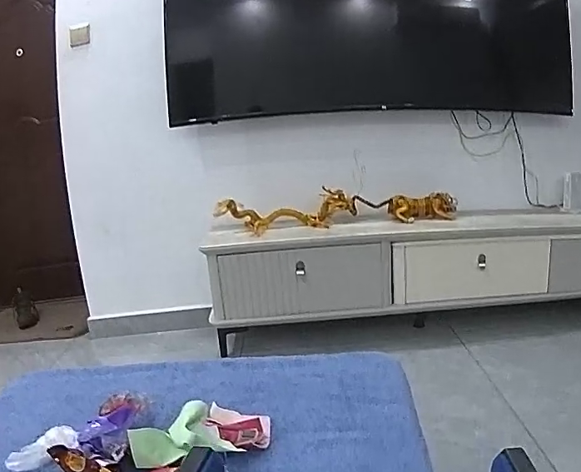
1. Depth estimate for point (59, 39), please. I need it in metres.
1.812 m
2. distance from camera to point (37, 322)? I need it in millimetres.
2326 mm
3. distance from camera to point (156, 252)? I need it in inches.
78.1 in
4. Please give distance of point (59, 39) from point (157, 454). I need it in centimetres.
190.6 cm
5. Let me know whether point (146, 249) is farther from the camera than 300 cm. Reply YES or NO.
NO
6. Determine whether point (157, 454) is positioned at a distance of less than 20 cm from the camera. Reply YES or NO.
NO
